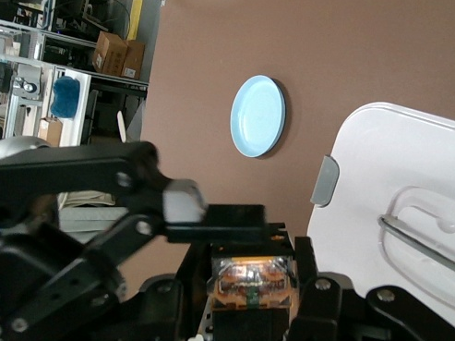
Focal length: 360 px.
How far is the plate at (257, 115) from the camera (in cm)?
82.3
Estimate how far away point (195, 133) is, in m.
1.038
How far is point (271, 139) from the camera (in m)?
0.764
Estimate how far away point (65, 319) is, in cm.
9.9
